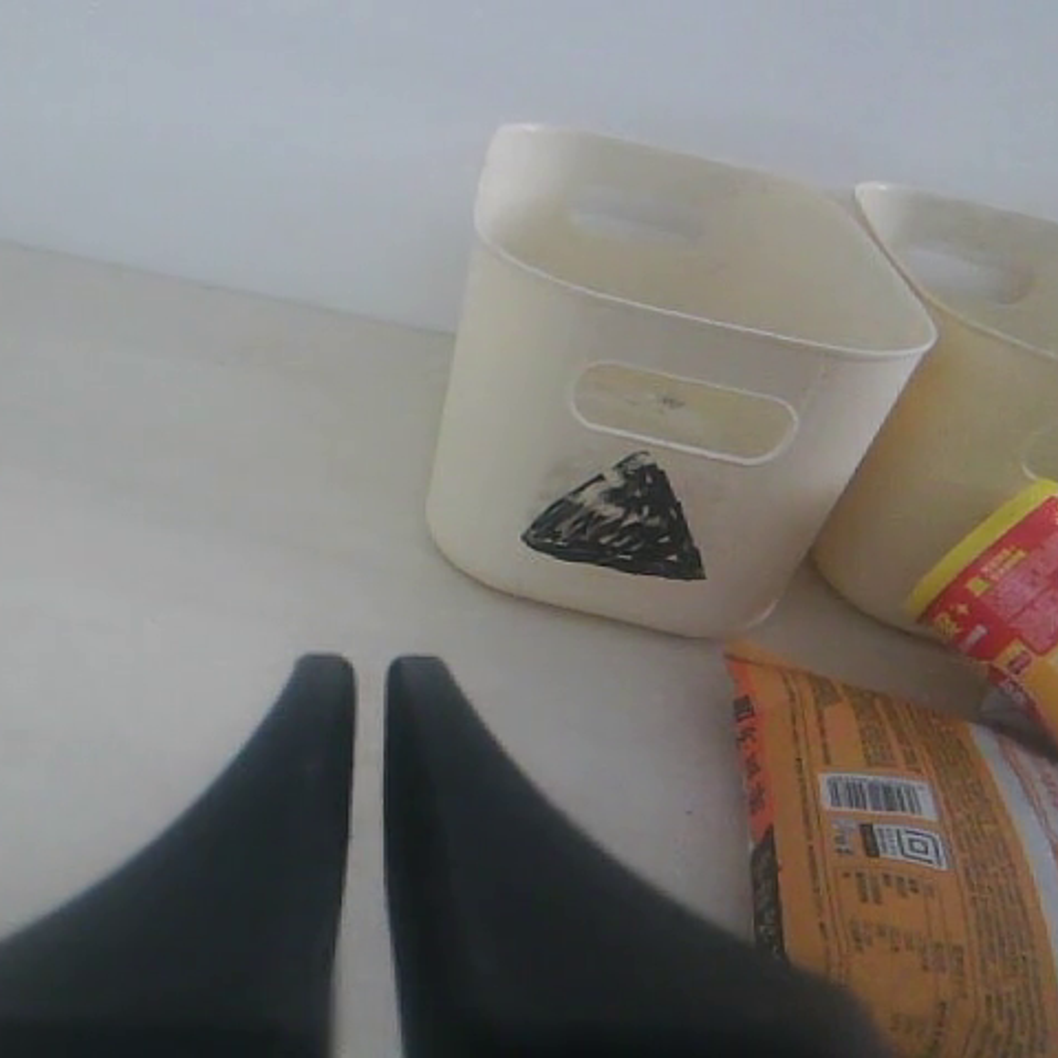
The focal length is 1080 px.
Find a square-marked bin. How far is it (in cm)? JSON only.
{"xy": [691, 342], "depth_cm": 37.4}
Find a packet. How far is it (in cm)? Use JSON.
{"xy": [926, 849], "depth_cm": 32.5}
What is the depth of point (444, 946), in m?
0.062
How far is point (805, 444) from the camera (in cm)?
39.9
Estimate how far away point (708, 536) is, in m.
0.429
